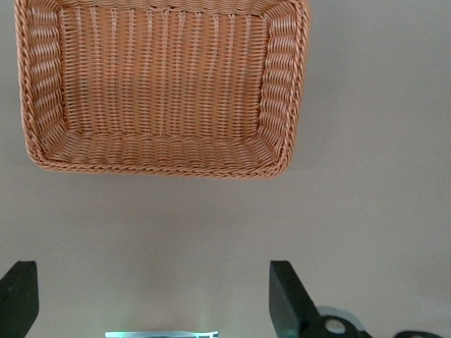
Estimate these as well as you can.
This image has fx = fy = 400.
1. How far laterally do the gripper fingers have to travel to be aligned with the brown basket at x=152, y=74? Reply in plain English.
In the left-right direction, the brown basket at x=152, y=74 is displaced from the claw by 2.7 cm left.
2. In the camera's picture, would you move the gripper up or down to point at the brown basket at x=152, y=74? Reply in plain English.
To point right at the brown basket at x=152, y=74, the image-frame shift for the gripper is up.
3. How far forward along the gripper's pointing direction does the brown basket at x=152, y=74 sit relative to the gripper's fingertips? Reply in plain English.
Measured along the approach axis, the fingertips are short of the brown basket at x=152, y=74 by 37.9 cm.
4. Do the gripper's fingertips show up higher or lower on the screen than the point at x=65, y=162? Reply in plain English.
The gripper's fingertips are lower in the 2D image.
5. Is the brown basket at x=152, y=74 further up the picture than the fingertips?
Yes.
